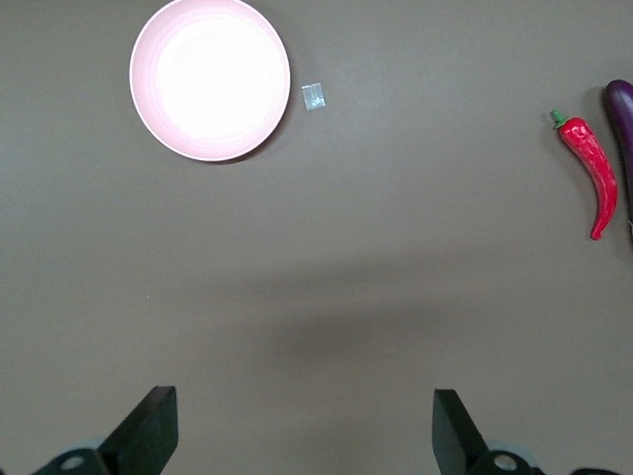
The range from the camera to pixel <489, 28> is 52 cm.
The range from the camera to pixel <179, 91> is 55 cm.
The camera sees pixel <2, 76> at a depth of 57 cm.
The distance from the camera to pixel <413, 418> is 61 cm.
